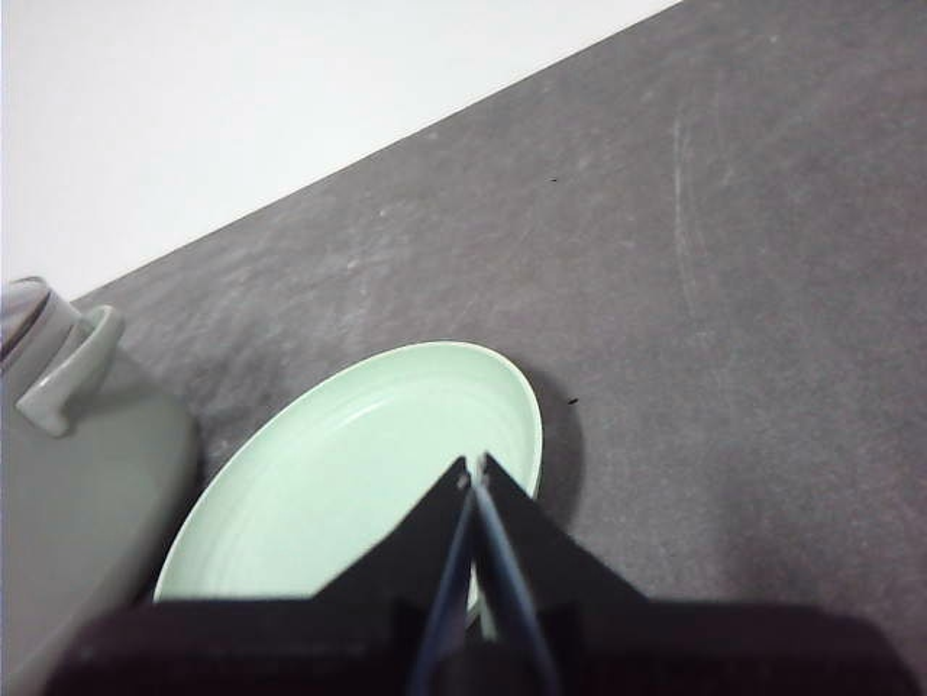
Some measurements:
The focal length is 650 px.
[INFO] finger-to-plate near (342,463) gap (millimeters): 228
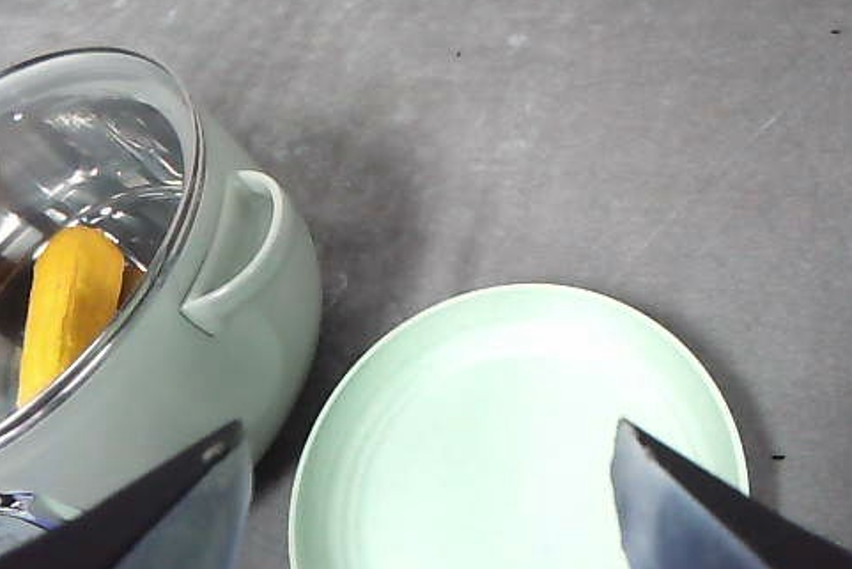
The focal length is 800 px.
[INFO] finger-to-plate near (456,523) gap (millimeters): 240
